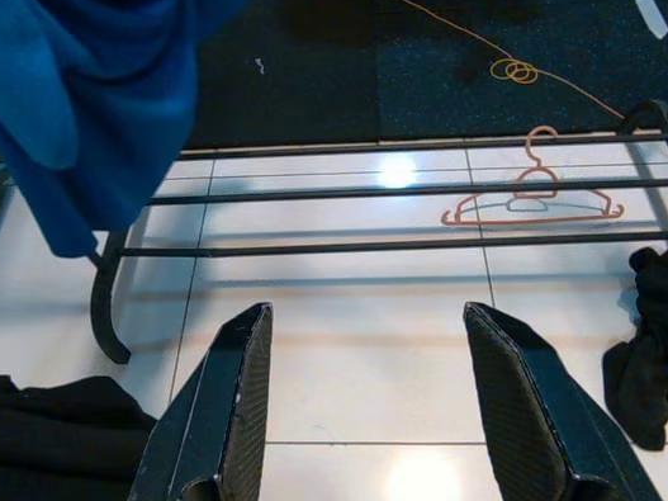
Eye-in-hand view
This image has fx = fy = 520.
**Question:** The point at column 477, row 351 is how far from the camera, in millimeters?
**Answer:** Maybe 104 millimeters.

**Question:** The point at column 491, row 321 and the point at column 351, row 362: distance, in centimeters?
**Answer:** 79.3 centimeters

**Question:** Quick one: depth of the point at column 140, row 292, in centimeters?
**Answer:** The point at column 140, row 292 sits about 95.3 centimeters away.

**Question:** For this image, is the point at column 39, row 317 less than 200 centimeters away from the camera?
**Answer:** yes

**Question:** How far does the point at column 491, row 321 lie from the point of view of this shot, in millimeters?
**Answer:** That's 99 millimeters.

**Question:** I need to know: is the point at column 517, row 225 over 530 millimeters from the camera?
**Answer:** yes

